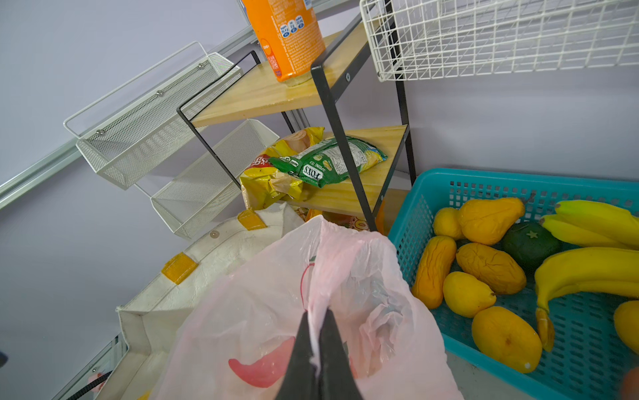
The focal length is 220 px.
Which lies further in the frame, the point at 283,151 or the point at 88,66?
the point at 88,66

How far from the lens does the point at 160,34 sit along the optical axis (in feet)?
1.642

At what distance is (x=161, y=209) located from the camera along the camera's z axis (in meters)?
0.549

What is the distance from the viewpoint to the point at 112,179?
16.01 inches

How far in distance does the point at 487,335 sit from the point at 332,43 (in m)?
0.357

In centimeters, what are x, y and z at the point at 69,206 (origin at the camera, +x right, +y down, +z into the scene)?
(-53.5, 2.5, 48.8)

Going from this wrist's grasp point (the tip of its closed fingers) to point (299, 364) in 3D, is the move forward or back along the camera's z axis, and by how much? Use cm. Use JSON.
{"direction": "back", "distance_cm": 2.9}

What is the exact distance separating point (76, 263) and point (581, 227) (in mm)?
934

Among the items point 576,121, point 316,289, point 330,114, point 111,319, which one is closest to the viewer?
point 316,289

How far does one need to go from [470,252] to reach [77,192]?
772 mm

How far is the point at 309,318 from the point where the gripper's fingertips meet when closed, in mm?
12

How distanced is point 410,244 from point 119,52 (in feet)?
2.226

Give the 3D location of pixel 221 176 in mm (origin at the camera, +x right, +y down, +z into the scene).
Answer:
(-269, -45, 642)

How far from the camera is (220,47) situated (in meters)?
0.568

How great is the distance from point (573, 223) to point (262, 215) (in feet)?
1.331

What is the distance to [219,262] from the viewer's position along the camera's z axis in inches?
14.87

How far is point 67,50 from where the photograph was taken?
42.8 cm

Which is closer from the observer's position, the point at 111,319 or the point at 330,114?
the point at 330,114

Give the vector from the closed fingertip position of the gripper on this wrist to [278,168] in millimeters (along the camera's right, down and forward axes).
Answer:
(-59, -89, 273)

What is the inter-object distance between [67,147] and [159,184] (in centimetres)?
17.2

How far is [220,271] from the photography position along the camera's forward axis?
0.380 meters

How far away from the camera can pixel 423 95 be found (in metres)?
0.433

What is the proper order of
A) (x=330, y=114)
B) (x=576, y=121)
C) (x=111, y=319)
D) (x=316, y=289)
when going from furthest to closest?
(x=111, y=319) > (x=576, y=121) > (x=330, y=114) > (x=316, y=289)

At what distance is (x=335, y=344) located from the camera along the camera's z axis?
0.072m

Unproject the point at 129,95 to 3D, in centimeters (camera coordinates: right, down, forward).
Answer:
(-40.7, -20.2, 49.2)

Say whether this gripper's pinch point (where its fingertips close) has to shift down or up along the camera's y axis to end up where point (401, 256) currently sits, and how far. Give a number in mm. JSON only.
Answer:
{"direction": "down", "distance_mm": 45}

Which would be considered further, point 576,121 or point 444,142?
point 444,142
